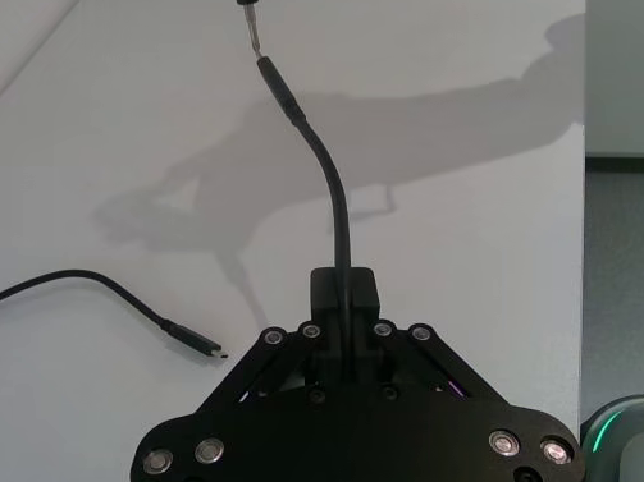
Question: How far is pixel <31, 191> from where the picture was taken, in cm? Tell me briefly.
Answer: It's 35.7 centimetres away.

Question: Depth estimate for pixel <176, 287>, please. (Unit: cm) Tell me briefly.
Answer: 29.4 centimetres from the camera.

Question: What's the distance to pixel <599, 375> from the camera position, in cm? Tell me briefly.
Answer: Looks like 108.0 centimetres.

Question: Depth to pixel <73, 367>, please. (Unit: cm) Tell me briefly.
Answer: Maybe 26.7 centimetres.

